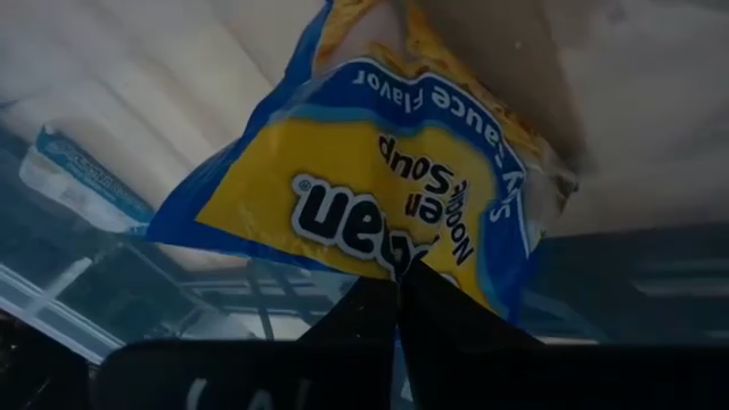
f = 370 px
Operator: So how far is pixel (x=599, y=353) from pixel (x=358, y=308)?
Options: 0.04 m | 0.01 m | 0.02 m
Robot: 0.04 m
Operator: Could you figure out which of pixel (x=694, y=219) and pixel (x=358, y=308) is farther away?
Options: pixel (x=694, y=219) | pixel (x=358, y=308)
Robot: pixel (x=694, y=219)
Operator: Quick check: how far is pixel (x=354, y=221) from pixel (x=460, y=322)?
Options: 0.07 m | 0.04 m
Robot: 0.04 m
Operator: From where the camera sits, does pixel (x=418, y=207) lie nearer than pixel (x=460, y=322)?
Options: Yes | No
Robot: No
